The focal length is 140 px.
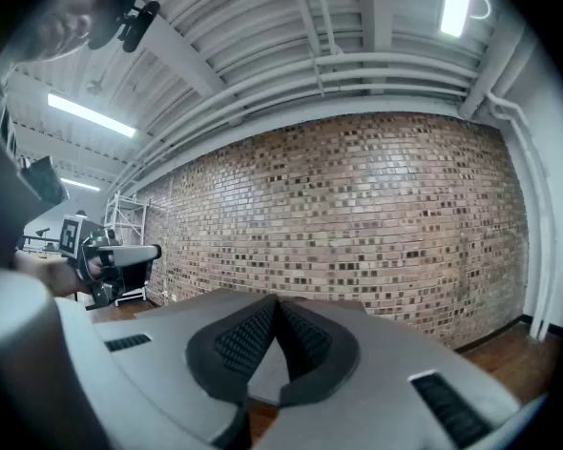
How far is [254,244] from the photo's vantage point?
4.279 ft

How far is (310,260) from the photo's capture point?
3.687 feet

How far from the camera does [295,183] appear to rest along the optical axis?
1243 mm

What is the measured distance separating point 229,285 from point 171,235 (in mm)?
1261

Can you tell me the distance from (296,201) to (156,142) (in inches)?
87.49

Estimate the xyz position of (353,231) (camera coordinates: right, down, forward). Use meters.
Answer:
(0.556, 0.049, 1.045)

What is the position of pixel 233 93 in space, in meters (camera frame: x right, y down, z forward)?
(-0.463, -1.295, 1.059)

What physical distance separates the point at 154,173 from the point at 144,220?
1.03 metres

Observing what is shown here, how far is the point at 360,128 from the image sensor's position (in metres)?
1.10

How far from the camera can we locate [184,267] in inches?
62.89

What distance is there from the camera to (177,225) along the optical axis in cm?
174.8

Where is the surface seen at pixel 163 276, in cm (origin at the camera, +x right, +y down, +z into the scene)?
(-181.0, 82.1, 175.4)

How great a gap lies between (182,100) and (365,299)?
2980mm

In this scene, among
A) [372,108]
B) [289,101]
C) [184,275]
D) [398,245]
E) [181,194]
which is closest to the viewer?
[398,245]

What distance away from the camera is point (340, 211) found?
109.5cm

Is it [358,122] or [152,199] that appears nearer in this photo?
[358,122]

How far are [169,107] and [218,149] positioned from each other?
105.2cm

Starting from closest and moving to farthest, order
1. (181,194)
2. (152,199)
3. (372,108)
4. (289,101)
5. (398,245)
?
1. (398,245)
2. (372,108)
3. (289,101)
4. (181,194)
5. (152,199)

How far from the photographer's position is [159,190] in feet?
6.84

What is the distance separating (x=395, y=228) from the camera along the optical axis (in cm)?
94.0

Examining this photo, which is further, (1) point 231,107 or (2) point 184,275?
(2) point 184,275

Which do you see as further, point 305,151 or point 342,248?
point 305,151

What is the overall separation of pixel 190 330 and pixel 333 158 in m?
1.54
